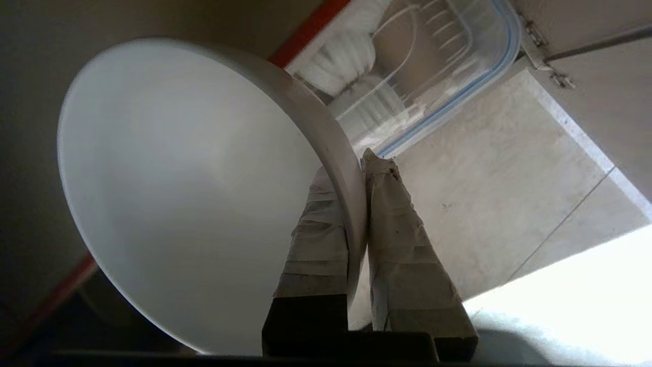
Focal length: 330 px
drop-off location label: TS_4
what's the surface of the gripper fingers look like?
They're wrapped in wrinkled, layered beige tape.
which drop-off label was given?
TS_4
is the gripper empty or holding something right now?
Holding something
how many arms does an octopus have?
Eight
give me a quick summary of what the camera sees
A gripper with tape-wrapped fingers is holding a white plate by its rim, with a clear plastic container and a tiled floor behind it.
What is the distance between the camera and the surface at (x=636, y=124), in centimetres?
32.3 cm
